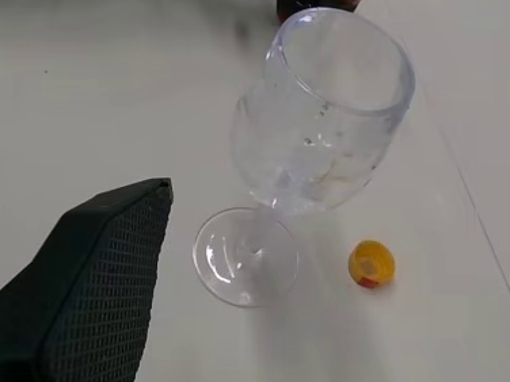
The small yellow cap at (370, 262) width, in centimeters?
Something like 3.2cm.
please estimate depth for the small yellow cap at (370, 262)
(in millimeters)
About 349mm from the camera.
